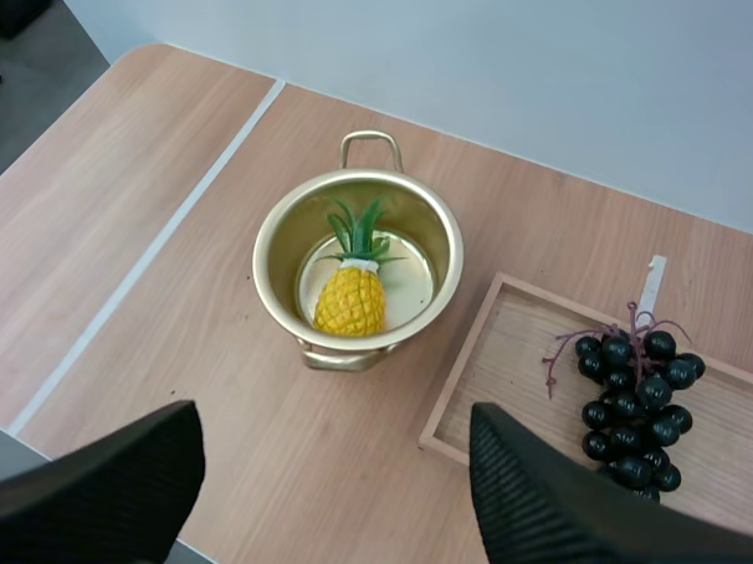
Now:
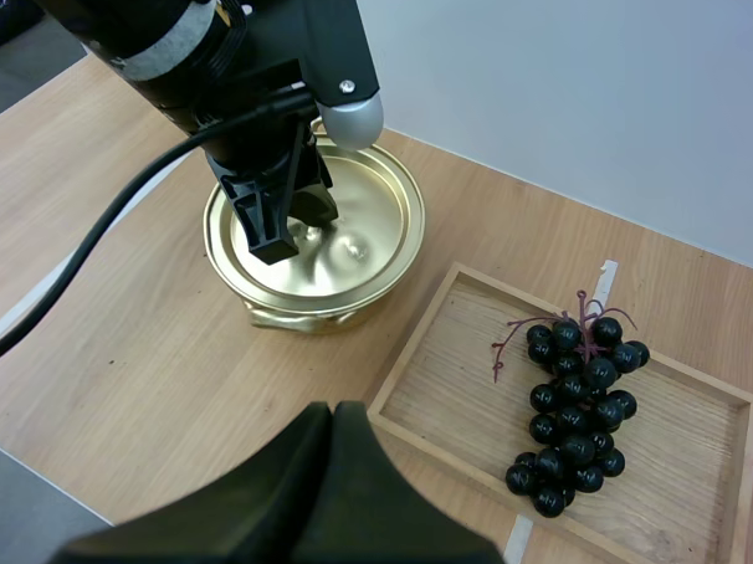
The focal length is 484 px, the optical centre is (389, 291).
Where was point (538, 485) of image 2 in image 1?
hidden
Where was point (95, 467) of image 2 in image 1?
hidden
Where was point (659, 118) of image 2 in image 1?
[713, 110]
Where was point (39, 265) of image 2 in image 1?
[93, 298]
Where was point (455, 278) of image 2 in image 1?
[499, 290]
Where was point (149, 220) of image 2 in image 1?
[190, 244]
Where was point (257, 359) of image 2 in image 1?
[310, 382]
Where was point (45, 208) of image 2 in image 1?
[90, 238]
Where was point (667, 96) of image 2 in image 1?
[724, 88]
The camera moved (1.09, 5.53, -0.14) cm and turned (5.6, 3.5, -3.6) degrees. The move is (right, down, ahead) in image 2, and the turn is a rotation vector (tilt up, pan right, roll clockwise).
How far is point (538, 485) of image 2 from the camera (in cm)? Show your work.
In image 1: hidden, so can't triangulate
Depth ≈ 31.5 cm
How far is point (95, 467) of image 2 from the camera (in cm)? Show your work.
In image 1: hidden, so can't triangulate
Depth ≈ 34.8 cm
